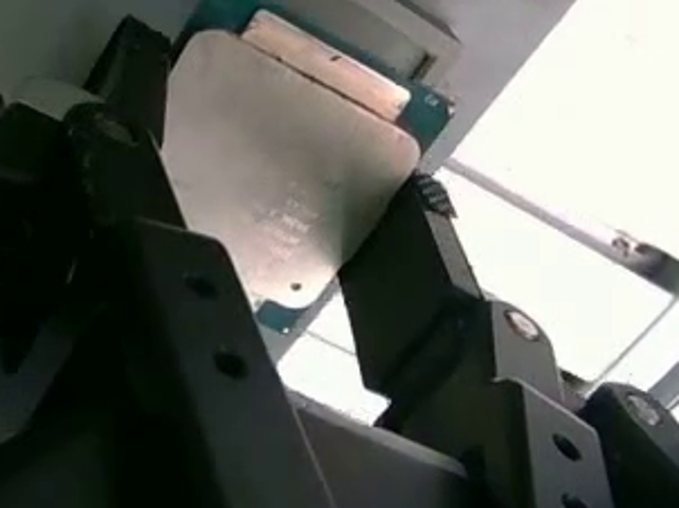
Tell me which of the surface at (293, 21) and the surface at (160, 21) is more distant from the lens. Of the surface at (293, 21) and the surface at (160, 21), the more distant from the viewpoint is the surface at (160, 21).
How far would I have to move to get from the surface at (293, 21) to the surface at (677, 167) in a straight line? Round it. The surface at (677, 167) lies at a distance from the surface at (293, 21) of about 0.11 metres.
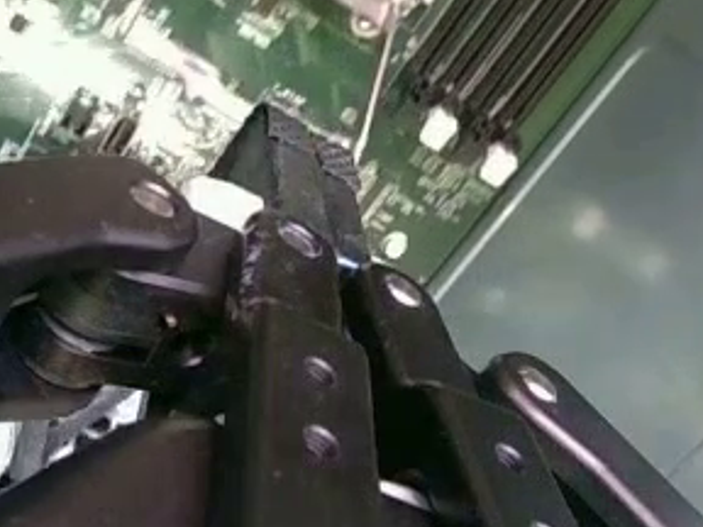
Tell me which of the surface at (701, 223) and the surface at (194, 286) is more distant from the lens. Of the surface at (701, 223) and the surface at (194, 286), the more distant from the viewpoint is the surface at (701, 223).
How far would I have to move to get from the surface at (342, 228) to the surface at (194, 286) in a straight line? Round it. The surface at (194, 286) lies at a distance from the surface at (342, 228) of about 0.04 metres.
